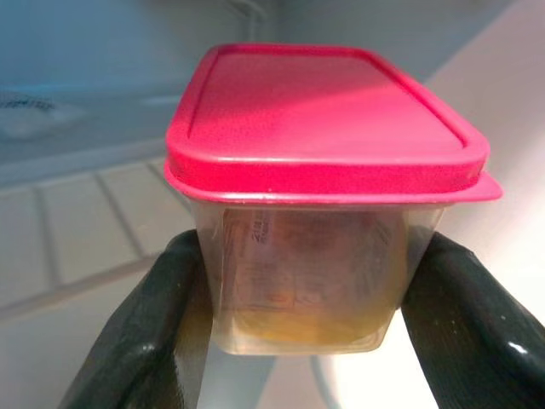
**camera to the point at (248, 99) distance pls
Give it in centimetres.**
It's 8.7 cm away.

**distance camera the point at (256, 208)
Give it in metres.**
Its depth is about 0.061 m.

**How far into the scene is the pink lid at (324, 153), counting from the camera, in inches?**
It's 2.4 in away.

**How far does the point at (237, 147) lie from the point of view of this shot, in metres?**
Its depth is about 0.063 m.

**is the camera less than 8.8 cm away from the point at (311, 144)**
Yes

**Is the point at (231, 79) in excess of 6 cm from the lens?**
Yes

